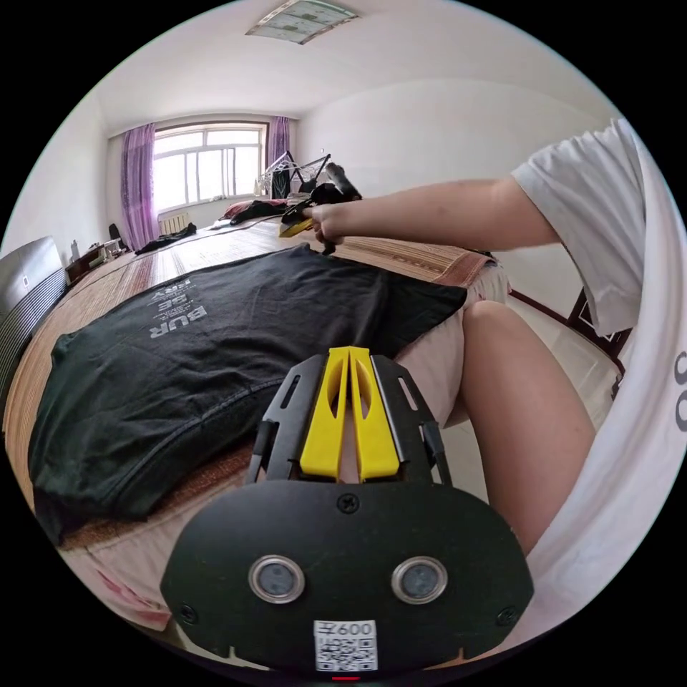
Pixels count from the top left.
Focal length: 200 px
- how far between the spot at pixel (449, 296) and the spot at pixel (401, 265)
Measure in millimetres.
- About 233 mm.
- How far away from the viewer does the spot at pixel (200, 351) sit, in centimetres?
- About 21.4 cm.
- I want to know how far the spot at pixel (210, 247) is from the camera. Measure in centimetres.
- About 69.3 cm.
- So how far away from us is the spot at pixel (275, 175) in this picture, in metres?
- About 2.552 m.
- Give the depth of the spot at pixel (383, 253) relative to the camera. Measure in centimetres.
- About 59.7 cm.
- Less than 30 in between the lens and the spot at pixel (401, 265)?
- Yes.
